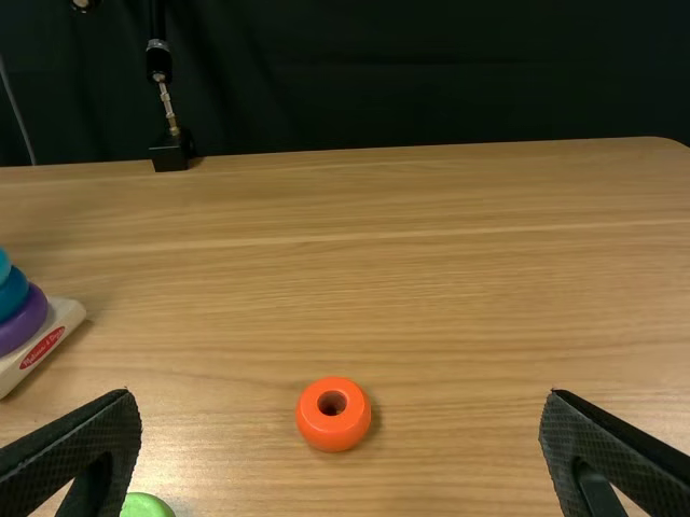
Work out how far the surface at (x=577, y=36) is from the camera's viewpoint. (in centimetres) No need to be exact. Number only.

59

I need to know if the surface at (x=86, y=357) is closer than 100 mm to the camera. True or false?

false

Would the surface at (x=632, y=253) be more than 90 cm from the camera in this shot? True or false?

false

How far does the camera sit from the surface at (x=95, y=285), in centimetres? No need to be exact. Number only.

37

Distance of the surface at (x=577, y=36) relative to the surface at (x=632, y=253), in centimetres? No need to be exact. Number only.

39

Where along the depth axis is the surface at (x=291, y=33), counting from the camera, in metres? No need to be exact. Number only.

0.62

